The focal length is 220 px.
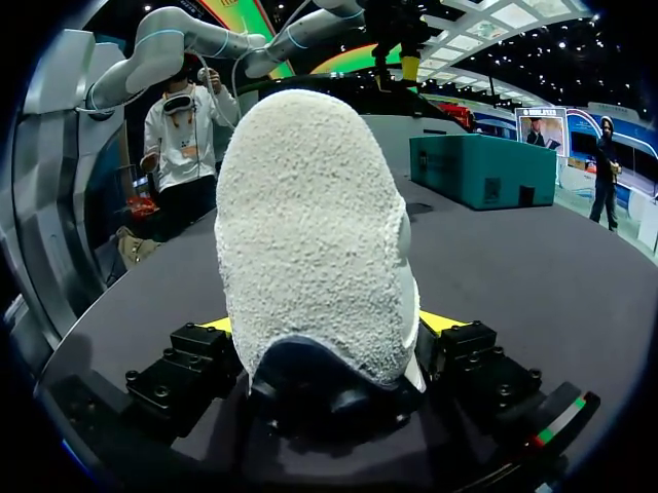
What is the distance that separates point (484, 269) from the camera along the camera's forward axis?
17.9 cm

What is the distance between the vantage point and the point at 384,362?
0.183 feet

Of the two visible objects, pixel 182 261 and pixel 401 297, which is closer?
pixel 401 297

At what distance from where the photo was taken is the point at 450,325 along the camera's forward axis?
0.08 meters

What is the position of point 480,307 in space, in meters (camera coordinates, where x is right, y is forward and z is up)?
(0.114, 0.135, -0.055)

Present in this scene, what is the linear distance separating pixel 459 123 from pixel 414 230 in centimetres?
297.8

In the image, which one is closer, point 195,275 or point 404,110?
point 195,275

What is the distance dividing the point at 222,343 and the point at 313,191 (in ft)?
0.22

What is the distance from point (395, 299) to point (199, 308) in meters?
0.18

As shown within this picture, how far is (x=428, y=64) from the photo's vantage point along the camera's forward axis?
4.31m

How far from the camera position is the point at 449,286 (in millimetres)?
168

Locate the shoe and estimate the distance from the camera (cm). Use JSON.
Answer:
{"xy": [307, 236], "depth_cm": 5.8}

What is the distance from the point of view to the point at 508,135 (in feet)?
15.17

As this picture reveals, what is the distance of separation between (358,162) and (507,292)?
0.587 feet

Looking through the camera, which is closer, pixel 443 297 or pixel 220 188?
pixel 220 188

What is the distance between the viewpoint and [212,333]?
71mm

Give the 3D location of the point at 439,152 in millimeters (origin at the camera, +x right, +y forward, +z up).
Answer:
(249, 445, 198)

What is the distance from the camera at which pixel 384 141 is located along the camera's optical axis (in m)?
2.40
